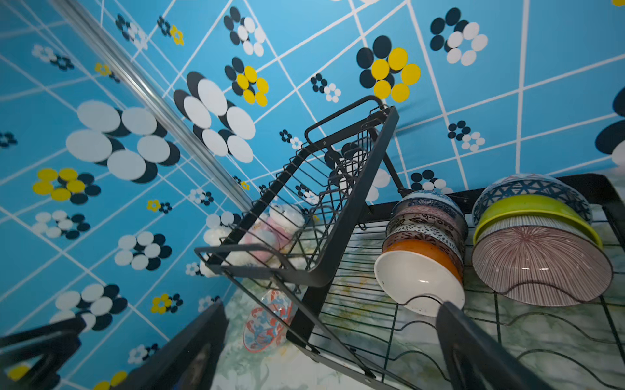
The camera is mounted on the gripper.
**Question:** How much farther from the camera is the spot at pixel (315, 89) than the plain white bowl at pixel (419, 280), in centimeters?
**Answer:** 13.1 cm.

**Question:** Find the depth of the spot at pixel (244, 90). Report lengths in centimeters.
**Answer:** 53.4 cm.

**Question:** Compute the norm of the vector from the spot at pixel (282, 365) to the plain white bowl at pixel (419, 280). Report lengths in centimeters.
**Answer:** 28.5 cm.

**Question:** How far does the spot at pixel (282, 365) lie from the point of view of this shot, in centimeters?
**Answer:** 39.6 cm.

**Question:** Compute the norm of the vector from the spot at pixel (528, 41) to the spot at pixel (86, 334). Report lengths in centimeters.
**Answer:** 98.7 cm.

**Question:** Checking: how far is the spot at pixel (66, 212) from my camera right now, in centimeters?
**Answer:** 51.1 cm.

